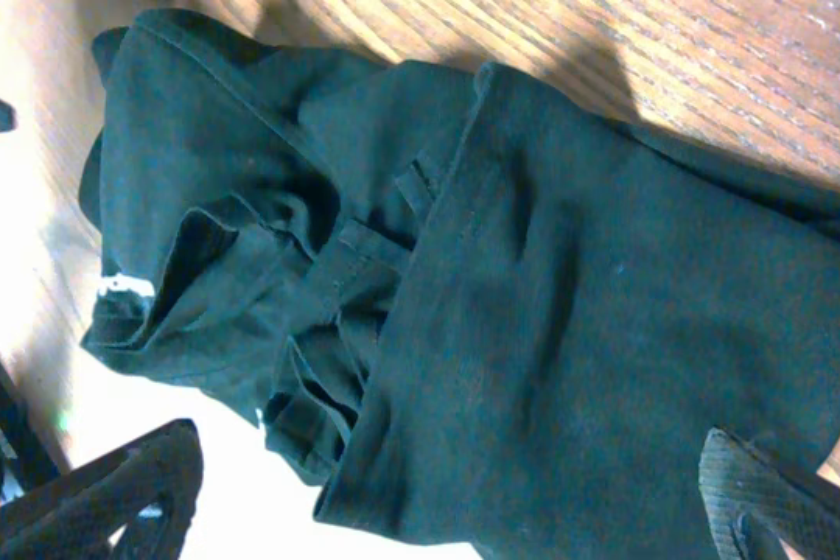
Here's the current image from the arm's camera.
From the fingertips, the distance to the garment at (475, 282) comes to 4.6 inches.
